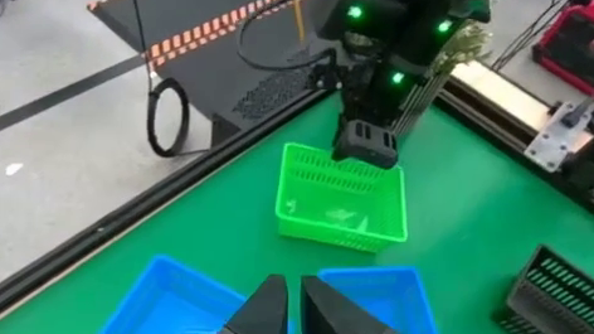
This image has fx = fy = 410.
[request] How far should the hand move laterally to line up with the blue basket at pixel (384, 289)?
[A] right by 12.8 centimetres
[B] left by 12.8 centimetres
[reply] [A]
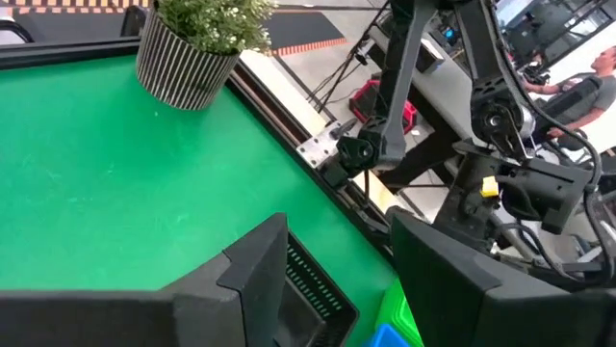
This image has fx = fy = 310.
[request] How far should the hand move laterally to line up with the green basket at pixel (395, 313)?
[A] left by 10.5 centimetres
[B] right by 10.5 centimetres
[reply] [B]
